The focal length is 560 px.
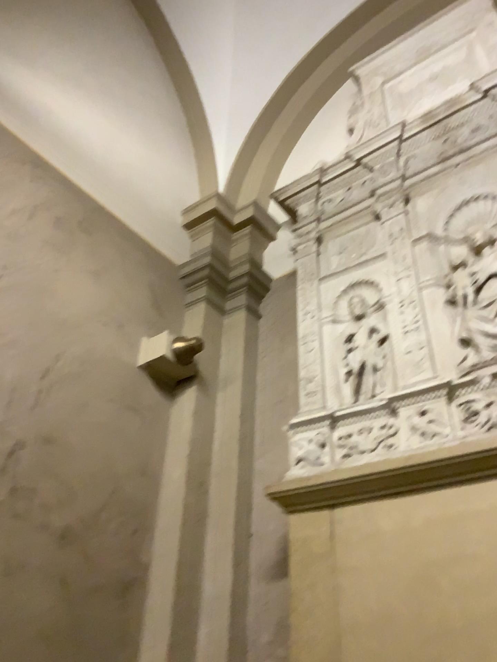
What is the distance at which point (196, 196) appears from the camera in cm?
423

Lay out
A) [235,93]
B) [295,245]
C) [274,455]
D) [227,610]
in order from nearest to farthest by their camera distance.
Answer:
[227,610], [274,455], [295,245], [235,93]

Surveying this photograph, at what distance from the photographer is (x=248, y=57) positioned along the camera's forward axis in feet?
14.3

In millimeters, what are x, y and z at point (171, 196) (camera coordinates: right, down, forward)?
(-565, -955, 3996)

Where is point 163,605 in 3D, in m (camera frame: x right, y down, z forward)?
(-0.40, 1.29, 2.59)

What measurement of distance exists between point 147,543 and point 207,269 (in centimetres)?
182

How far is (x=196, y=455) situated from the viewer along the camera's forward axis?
3.02m

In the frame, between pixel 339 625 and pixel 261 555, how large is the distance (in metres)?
0.69

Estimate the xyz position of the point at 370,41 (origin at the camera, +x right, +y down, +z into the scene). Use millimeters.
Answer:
(943, -2255, 4352)

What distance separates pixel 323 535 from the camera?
2.38m

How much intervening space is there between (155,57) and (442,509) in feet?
13.1

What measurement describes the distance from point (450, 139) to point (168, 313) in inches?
77.3

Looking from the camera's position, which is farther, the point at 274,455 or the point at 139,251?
the point at 139,251

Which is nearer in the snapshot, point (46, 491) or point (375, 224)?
point (46, 491)

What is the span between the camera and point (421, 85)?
3.56 metres

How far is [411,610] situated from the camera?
203 centimetres

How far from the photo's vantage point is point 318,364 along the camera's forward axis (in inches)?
115

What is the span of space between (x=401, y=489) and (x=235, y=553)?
0.97 meters

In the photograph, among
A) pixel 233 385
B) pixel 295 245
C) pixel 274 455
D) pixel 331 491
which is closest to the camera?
pixel 331 491

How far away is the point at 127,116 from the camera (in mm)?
3863

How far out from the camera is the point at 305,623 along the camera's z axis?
7.39ft

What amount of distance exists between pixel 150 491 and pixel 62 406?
2.19 feet

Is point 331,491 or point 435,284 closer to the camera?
point 331,491
